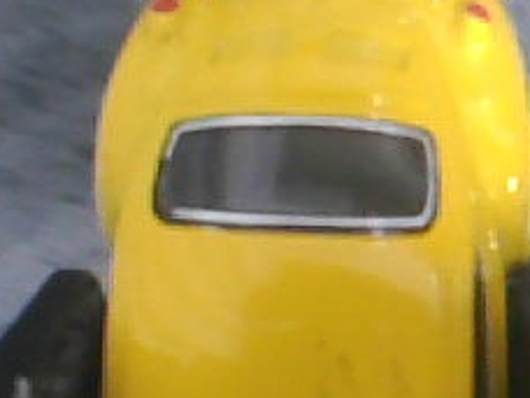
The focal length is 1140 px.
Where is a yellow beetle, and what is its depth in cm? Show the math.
Location: (317, 140)
Endpoints: (111, 306), (503, 304)
Size in the image = √((503 - 111)² + (306 - 304)²) = 392 px
Real size ≈ 3.4 cm
Distance from the camera = focal length · real size / size in the image = 1140 · 3.4 / 392 = 9.9 cm
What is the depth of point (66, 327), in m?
0.099
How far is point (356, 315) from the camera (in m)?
0.093
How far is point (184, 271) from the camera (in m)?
0.094
